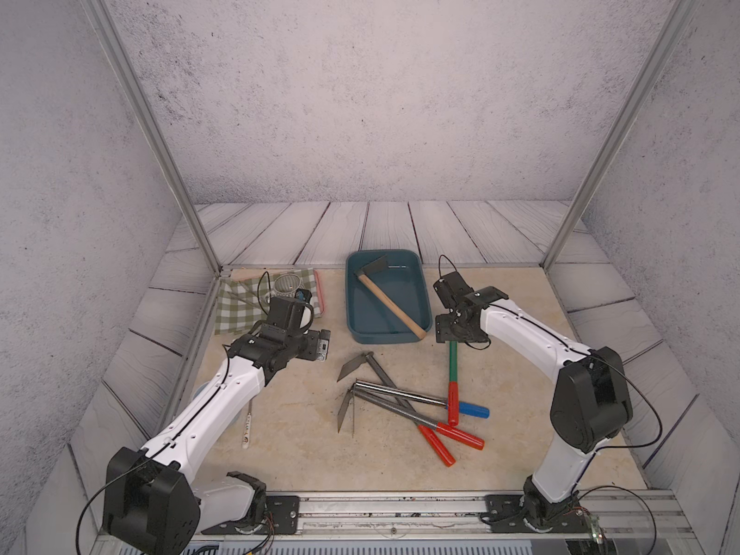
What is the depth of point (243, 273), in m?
1.241
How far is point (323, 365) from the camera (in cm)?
97.6
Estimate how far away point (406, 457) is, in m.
0.830
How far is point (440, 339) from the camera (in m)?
0.825
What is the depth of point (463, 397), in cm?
93.2
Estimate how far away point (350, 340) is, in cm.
102.5
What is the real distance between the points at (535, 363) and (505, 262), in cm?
79.5
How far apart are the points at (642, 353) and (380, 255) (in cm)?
76.0
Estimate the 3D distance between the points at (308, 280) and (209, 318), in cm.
33.6
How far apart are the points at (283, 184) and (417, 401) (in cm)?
72.1
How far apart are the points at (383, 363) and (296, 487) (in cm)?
37.7
